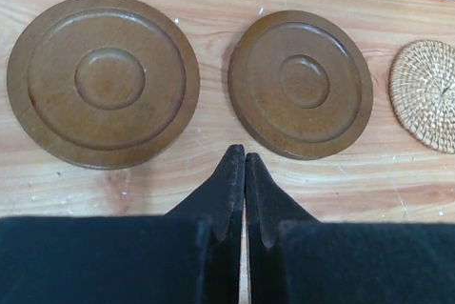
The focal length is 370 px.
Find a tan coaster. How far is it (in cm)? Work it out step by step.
Position in the image: (104, 81)
Endpoints: (8, 81), (199, 81)
Apparent size = 199 - 8 = 191 px
Physical size ≈ 10.8 cm
Distance from the camera = focal length · physical size / apparent size = 370 · 10.8 / 191 = 20.9 cm
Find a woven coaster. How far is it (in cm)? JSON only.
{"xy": [438, 95], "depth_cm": 30.3}
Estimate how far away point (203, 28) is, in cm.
26.0
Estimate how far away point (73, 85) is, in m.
0.217
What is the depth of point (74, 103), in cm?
21.4
